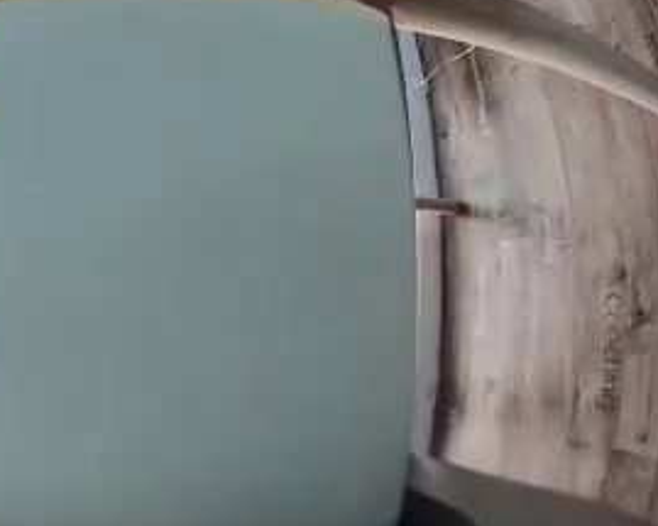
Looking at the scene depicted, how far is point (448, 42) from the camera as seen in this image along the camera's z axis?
109.6 cm

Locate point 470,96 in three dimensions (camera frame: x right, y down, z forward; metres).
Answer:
(0.420, -0.447, 1.046)

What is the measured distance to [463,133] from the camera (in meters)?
1.086

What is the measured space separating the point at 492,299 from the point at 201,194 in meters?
1.046

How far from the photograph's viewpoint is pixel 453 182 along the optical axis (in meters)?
1.128

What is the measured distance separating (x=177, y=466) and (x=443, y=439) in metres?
1.192

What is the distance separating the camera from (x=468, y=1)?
0.266m

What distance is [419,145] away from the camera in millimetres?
1173

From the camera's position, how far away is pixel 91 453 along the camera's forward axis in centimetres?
4.4

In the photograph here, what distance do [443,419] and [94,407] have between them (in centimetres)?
119.6

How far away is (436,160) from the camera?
119.0 cm

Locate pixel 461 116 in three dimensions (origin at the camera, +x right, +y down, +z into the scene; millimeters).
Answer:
(398, -406, 1087)

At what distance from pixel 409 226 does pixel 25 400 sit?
71mm

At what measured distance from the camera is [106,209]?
47 millimetres

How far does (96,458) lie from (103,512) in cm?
1.0

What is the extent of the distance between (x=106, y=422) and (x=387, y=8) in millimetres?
294

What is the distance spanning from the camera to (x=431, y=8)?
0.257 meters

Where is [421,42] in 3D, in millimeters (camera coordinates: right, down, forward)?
(353, -710, 1197)
